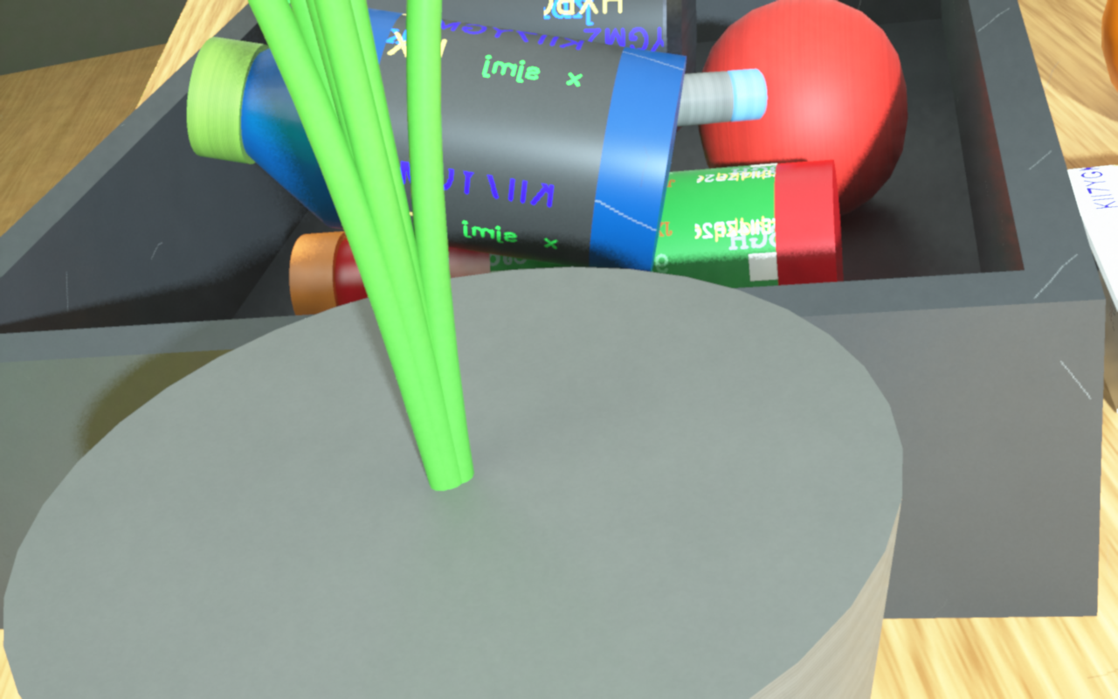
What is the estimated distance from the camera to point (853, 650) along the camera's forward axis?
171 millimetres

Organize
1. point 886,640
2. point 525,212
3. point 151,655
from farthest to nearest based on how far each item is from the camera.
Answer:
point 525,212
point 886,640
point 151,655

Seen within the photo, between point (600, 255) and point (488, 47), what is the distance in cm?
5.5

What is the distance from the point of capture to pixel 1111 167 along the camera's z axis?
416mm

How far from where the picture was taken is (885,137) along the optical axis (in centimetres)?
43.9

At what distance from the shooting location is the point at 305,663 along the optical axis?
169 millimetres

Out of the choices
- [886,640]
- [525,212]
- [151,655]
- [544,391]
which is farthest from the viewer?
[525,212]

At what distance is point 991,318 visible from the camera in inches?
10.78

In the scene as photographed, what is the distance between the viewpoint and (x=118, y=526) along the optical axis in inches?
7.87

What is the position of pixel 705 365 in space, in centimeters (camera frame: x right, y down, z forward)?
(2.1, 0.2, 21.1)

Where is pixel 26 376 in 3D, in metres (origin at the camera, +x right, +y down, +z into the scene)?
(-0.115, 0.006, 0.319)

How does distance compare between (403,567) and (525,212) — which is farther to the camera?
(525,212)

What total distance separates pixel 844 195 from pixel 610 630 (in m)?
0.301

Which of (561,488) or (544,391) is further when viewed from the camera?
(544,391)

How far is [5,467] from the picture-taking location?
33.4cm

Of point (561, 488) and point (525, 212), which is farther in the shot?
point (525, 212)

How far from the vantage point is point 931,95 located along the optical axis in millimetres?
546

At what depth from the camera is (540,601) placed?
172 mm

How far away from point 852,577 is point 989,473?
0.443 feet

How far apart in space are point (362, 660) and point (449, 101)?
0.644ft

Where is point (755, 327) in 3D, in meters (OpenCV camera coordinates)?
(0.029, -0.003, 0.218)

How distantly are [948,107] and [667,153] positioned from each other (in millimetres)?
233

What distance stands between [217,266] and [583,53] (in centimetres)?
17.4
